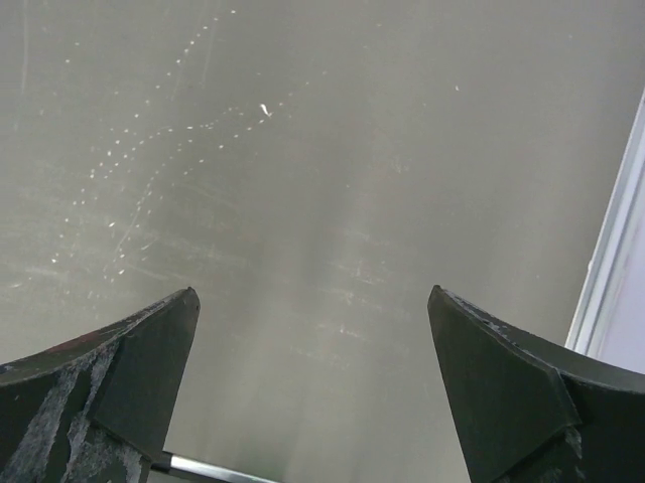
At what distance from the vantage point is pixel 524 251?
360 mm

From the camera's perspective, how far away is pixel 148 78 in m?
0.333

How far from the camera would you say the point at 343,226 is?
34.8 cm

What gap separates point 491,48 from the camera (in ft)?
1.162

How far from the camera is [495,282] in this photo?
35.9cm

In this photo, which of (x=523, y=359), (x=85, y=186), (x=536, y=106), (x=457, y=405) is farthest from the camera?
(x=536, y=106)

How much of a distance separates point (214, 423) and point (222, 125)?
0.853ft

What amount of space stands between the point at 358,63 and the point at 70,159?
26.0cm

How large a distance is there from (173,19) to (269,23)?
0.081 metres

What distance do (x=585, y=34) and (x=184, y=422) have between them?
50.4 centimetres

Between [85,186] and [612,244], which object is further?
[612,244]

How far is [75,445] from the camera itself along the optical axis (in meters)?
0.075

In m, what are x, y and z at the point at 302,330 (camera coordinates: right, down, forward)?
(-0.017, 0.075, 0.348)

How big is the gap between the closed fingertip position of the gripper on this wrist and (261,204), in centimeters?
20.7

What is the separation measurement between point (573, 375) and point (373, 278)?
0.914 ft

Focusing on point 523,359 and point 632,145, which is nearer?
point 523,359

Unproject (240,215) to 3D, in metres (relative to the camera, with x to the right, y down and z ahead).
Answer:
(-0.071, -0.025, 0.342)

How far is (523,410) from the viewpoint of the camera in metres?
0.083

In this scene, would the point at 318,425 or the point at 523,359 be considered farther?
the point at 318,425

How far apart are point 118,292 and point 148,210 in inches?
2.94

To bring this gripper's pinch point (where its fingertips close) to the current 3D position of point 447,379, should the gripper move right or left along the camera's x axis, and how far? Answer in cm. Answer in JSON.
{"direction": "right", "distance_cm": 4.5}

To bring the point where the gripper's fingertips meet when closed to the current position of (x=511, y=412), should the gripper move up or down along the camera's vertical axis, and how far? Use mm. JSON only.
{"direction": "down", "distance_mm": 18}

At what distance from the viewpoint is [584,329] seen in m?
0.366

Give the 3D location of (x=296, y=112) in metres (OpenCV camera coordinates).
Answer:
(-0.022, -0.116, 0.343)

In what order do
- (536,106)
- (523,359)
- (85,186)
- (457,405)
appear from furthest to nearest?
(536,106) > (85,186) > (457,405) > (523,359)

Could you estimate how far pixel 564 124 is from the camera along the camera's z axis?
360 millimetres

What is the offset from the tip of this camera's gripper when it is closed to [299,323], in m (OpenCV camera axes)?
(-0.016, 0.049, 0.199)
